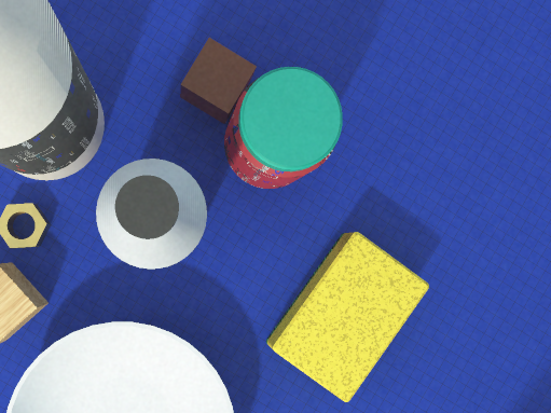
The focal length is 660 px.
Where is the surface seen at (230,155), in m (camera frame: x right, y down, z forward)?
(-0.033, -0.037, 0.479)

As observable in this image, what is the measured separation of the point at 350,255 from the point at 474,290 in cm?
12.0

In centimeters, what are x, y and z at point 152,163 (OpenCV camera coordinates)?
(-6.7, -2.4, 35.8)

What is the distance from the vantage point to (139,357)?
481 mm

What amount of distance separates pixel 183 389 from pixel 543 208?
12.56 inches

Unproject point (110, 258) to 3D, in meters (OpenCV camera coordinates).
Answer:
(-0.126, 0.039, 0.492)

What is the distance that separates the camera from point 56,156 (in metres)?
0.410

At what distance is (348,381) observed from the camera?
0.475 m

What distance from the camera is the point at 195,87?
0.470 m

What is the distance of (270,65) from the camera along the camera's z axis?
20.48 inches

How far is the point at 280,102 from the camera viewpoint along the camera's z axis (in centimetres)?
41.0

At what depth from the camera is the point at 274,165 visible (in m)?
0.408

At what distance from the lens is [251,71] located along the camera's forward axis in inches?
18.78

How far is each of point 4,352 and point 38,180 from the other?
13.2 cm

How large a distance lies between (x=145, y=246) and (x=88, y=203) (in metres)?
0.175

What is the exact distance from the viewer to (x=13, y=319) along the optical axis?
1.441ft
